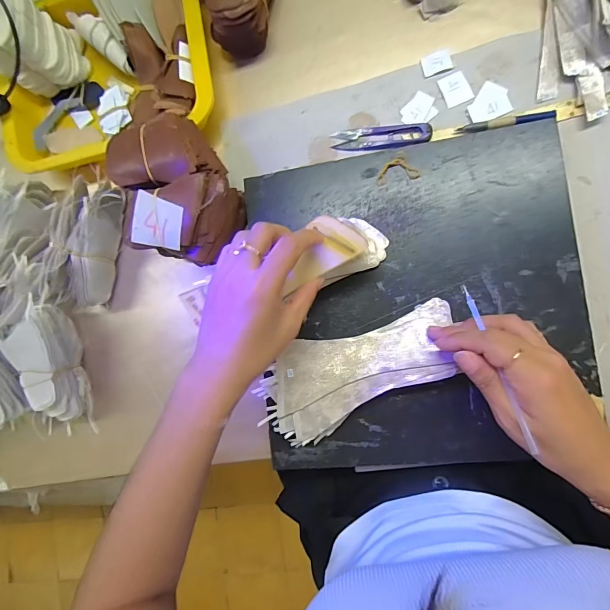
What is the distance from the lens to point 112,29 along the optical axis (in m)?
0.405

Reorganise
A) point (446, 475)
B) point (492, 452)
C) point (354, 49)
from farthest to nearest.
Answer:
1. point (354, 49)
2. point (446, 475)
3. point (492, 452)

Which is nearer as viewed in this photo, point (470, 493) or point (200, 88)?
point (470, 493)

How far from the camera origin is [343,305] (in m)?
0.373

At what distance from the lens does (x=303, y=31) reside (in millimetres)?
417

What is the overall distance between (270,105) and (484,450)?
41.0 cm

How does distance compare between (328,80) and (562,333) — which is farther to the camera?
(328,80)

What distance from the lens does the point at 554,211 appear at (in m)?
0.340

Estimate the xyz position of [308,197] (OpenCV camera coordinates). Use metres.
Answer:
(0.003, -0.110, 0.385)

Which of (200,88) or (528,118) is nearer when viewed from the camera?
(528,118)

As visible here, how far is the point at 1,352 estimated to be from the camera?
0.404 metres

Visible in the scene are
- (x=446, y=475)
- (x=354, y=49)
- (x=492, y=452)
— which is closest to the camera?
(x=492, y=452)

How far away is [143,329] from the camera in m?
0.443

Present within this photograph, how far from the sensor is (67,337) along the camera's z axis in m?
0.424

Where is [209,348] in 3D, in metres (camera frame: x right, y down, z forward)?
(-0.070, 0.032, 0.276)

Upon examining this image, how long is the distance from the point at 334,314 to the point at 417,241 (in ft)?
0.350

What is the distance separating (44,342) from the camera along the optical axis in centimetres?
39.9

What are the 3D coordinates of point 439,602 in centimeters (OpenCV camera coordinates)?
(7.2, 16.1, 20.3)

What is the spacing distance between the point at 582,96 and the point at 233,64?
35.9 centimetres

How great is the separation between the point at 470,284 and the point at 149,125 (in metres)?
0.336

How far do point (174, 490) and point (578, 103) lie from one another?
48.5 cm

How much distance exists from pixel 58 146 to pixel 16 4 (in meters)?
0.136

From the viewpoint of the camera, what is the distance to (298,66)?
416mm
